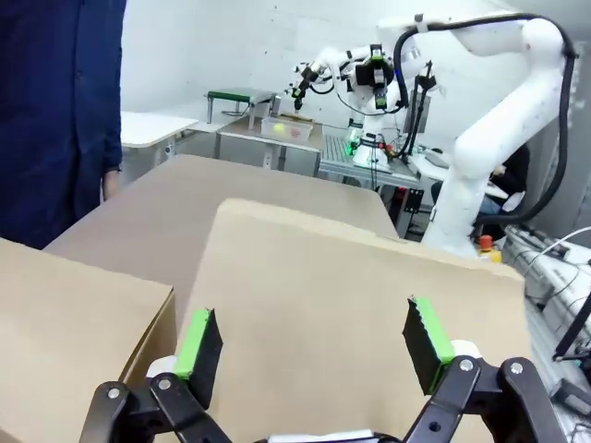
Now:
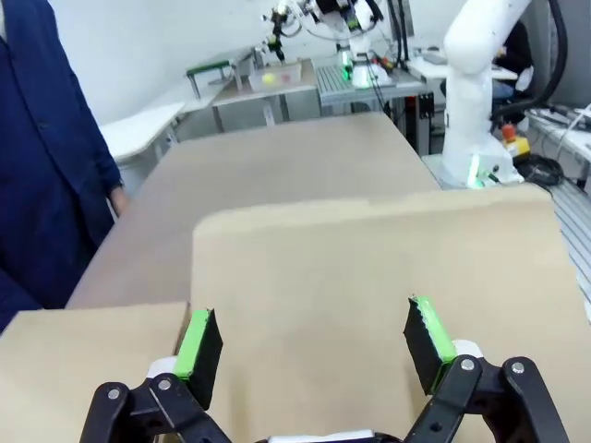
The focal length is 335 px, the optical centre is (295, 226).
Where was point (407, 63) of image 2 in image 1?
[409, 156]
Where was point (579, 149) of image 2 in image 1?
[547, 272]
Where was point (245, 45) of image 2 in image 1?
[266, 90]
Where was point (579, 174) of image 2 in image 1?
[541, 297]
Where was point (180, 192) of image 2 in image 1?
[173, 196]
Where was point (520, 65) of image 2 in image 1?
[513, 187]
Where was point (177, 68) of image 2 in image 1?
[197, 87]
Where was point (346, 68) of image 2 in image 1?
[351, 144]
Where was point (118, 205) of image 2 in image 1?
[109, 188]
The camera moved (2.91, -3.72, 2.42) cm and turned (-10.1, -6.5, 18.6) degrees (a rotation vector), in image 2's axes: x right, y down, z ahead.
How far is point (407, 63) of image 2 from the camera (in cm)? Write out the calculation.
In image 1: (409, 156)
Lens distortion: too large to triangulate
Depth ≈ 186.8 cm
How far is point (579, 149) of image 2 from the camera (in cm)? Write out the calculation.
In image 1: (547, 272)
Lens distortion: too large to triangulate
Depth ≈ 60.5 cm
